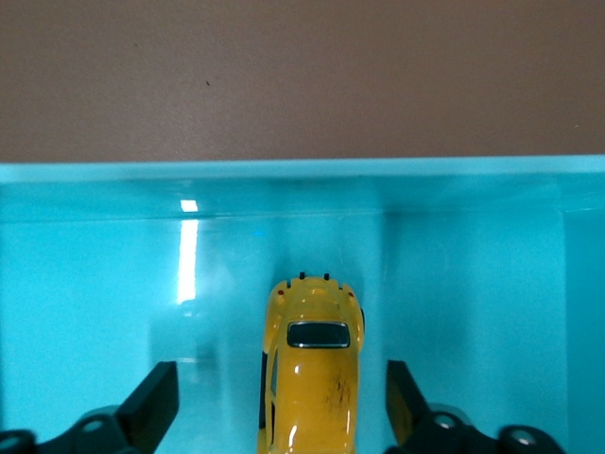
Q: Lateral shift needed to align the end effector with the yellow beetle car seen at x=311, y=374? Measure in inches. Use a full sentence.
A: Lining my fingers up with the yellow beetle car seen at x=311, y=374 takes a sideways move of 0.5 inches right.
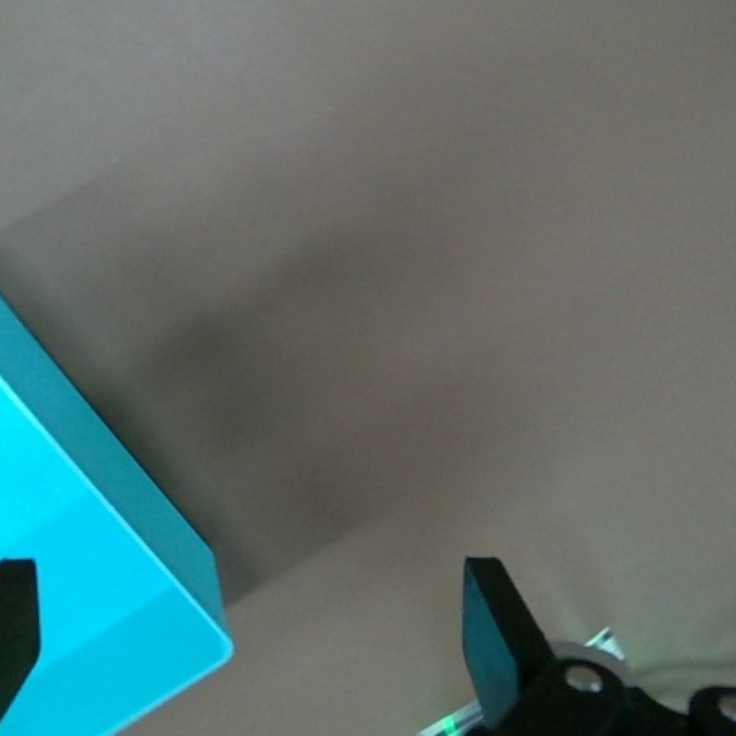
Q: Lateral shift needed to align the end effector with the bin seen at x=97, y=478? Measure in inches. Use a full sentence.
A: Lining my fingers up with the bin seen at x=97, y=478 takes a sideways move of 4.5 inches left.
